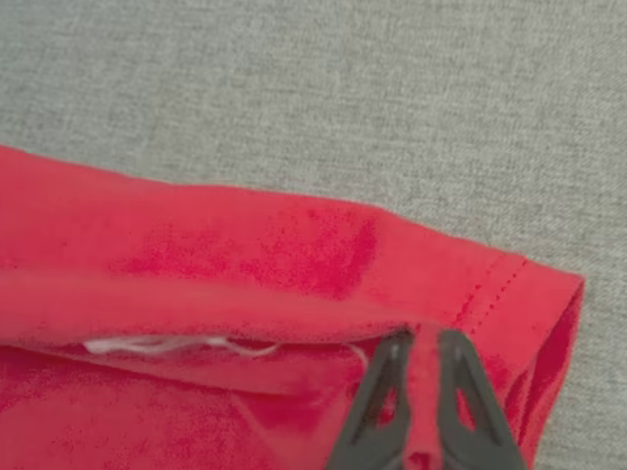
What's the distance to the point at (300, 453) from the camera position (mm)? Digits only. 136
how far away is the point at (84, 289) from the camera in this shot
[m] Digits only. 0.150
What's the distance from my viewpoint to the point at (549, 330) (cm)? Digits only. 12.8
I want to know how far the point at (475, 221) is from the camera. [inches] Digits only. 5.9
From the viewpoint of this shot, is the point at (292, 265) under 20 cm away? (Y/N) Y
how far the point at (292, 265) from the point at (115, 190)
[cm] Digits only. 4.9
